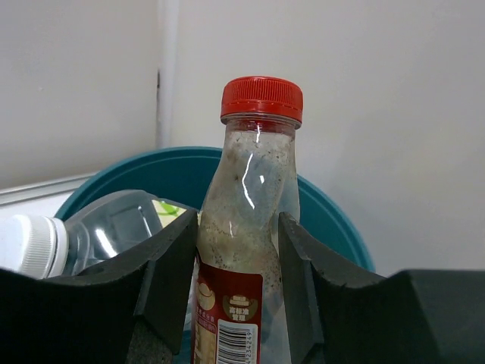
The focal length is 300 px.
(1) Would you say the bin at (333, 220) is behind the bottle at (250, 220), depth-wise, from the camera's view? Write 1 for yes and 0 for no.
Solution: 1
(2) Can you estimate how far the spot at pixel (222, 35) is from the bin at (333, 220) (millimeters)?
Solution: 338 mm
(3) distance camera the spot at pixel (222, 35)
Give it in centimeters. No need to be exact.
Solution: 46 cm
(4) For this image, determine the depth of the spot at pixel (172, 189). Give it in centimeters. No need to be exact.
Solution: 32 cm
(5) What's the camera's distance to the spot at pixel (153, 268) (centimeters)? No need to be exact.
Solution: 8 cm
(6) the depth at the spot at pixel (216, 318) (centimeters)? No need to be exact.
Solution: 12 cm
